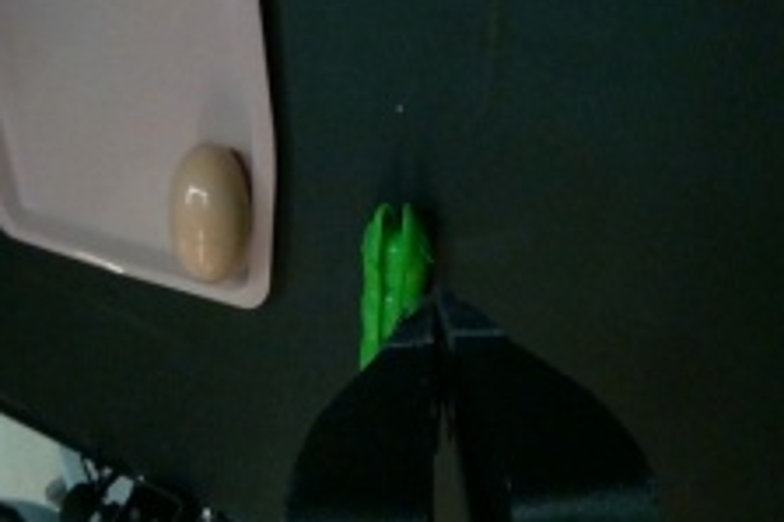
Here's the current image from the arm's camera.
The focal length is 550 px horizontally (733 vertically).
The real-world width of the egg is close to 4.1 cm.
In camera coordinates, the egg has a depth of 29.9 cm.
